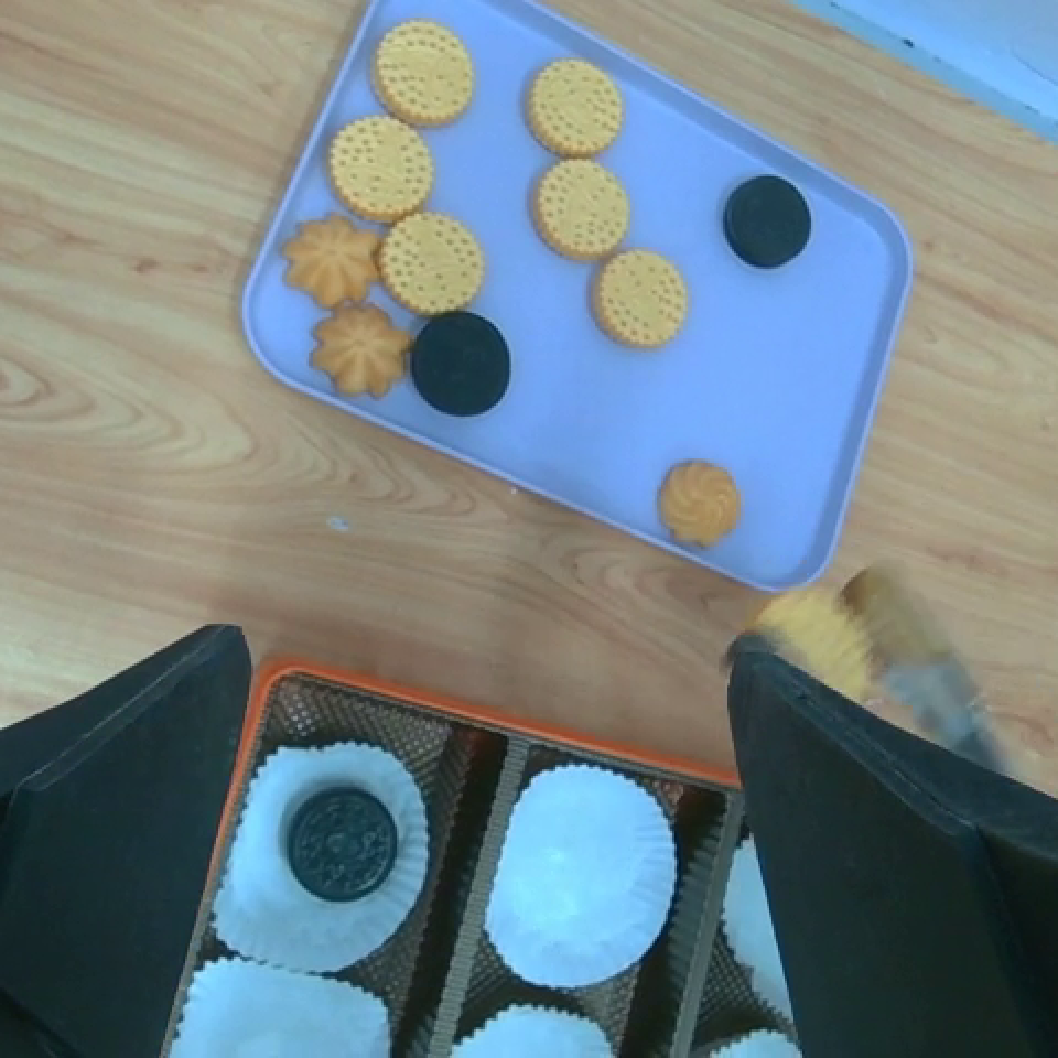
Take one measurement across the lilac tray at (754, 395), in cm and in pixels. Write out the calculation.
Actual size: about 31.1 cm
Opposite edges: (304, 148), (876, 396)
Apparent size = sqrt((876 - 304)^2 + (396 - 148)^2) = 623 px
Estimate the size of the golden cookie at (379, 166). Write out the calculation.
Actual size: about 4.6 cm
Opposite edges: (357, 121), (403, 214)
Apparent size = sqrt((403 - 357)^2 + (214 - 121)^2) = 104 px
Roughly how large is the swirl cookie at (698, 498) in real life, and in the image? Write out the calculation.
Actual size: about 4.1 cm
Opposite edges: (698, 461), (698, 545)
Apparent size = 545 - 461 = 84 px
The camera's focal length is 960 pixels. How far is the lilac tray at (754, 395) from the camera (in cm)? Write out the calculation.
Distance = focal length * actual size / apparent size = 960 * 31.1 / 623 = 47.9 cm
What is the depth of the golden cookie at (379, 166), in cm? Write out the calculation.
Distance = focal length * actual size / apparent size = 960 * 4.6 / 104 = 42.5 cm
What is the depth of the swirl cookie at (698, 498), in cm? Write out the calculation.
Distance = focal length * actual size / apparent size = 960 * 4.1 / 84 = 46.9 cm
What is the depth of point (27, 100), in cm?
39.3
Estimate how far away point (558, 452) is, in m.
0.45
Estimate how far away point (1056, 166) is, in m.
0.56
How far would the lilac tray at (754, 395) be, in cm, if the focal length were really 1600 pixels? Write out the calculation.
Distance = focal length * actual size / apparent size = 1600 * 31.1 / 623 = 79.9 cm
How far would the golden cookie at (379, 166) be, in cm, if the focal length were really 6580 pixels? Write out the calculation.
Distance = focal length * actual size / apparent size = 6580 * 4.6 / 104 = 291.0 cm
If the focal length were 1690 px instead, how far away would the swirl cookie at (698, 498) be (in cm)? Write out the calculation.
Distance = focal length * actual size / apparent size = 1690 * 4.1 / 84 = 82.5 cm
